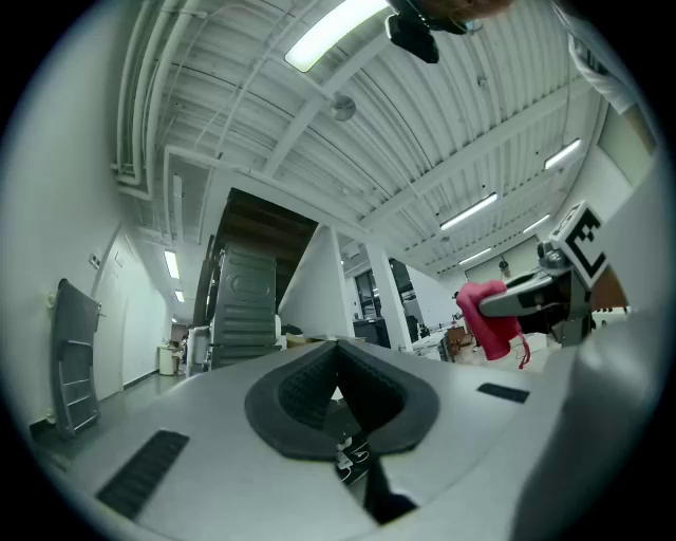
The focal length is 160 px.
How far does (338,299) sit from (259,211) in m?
1.48

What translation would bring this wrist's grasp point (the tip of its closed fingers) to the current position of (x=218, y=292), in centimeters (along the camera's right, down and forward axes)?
(-87.5, 14.4, 90.3)

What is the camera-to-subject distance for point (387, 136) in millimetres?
1417

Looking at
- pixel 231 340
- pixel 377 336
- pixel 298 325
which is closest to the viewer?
pixel 231 340

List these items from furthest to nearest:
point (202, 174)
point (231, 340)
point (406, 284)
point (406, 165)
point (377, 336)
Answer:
1. point (406, 284)
2. point (377, 336)
3. point (406, 165)
4. point (202, 174)
5. point (231, 340)

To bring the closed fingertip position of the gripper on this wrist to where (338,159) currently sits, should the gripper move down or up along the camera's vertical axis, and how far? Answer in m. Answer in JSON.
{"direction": "up", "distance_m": 1.277}

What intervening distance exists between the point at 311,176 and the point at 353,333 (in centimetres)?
191.9

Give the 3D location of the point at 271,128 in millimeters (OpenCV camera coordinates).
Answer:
(-619, -1335, 1202)

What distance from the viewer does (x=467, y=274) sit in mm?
5005

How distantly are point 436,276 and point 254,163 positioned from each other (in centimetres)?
606.5

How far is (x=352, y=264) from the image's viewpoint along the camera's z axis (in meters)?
3.94

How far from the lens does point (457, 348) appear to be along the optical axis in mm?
2764

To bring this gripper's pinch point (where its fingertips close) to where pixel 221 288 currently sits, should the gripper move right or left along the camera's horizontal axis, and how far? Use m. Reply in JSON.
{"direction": "left", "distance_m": 0.865}

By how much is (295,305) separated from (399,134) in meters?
2.80

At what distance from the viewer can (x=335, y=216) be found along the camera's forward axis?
2.13m

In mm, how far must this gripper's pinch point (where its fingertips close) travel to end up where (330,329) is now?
1926

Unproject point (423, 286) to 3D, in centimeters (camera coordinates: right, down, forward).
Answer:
(289.5, 71.0, 488.0)

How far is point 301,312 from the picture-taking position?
241.2cm

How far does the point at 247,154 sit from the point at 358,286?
399.1 centimetres

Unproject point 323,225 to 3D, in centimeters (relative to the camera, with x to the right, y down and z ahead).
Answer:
(-19.0, -63.5, 248.1)

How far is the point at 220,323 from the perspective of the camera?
93.7 cm

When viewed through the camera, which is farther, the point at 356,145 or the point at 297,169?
the point at 297,169

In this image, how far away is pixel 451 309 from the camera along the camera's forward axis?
4552 millimetres

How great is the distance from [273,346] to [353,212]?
7.059ft

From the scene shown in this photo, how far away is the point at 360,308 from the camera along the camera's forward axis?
4356mm

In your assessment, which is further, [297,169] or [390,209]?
[390,209]
